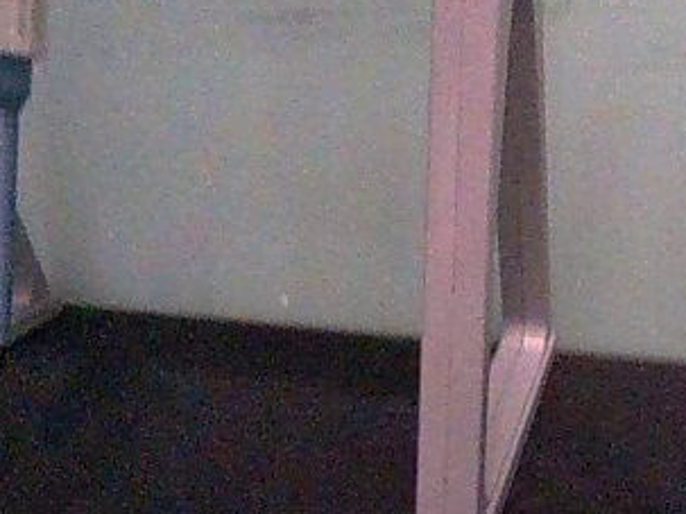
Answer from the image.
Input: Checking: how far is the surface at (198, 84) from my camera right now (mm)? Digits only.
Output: 465
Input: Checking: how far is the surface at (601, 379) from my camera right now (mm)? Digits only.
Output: 403
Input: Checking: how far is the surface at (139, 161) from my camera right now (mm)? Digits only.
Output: 493
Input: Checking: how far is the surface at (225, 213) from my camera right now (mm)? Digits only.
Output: 485
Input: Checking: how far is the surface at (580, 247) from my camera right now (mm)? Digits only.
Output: 418
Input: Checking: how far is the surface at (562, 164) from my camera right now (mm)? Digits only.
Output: 408
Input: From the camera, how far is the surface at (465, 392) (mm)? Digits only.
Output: 284
